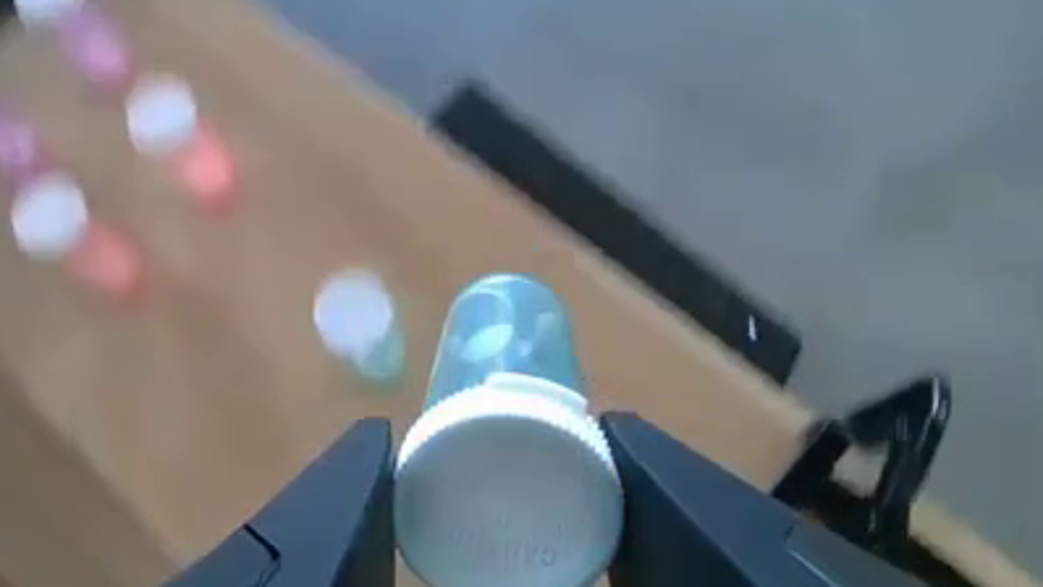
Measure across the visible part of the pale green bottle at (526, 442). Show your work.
Actual size ≈ 2.2 cm
Edge pixels: (404, 442), (606, 442)
Size in the image = 606 − 404 = 202 px
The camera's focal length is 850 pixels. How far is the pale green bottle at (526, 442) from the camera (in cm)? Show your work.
Distance = focal length × actual size ÷ size in the image = 850 × 2.2 ÷ 202 = 9.3 cm
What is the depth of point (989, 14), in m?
1.465
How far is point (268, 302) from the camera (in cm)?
35.9
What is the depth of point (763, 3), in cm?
151.1
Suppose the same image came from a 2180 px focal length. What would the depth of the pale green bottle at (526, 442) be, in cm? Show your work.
Distance = focal length × actual size ÷ size in the image = 2180 × 2.2 ÷ 202 = 23.7 cm
